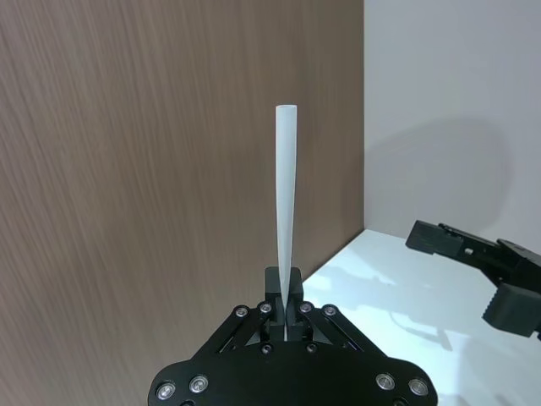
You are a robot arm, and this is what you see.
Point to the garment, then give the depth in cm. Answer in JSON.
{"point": null, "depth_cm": null}
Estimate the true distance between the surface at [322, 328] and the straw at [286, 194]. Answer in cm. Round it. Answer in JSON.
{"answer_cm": 6}
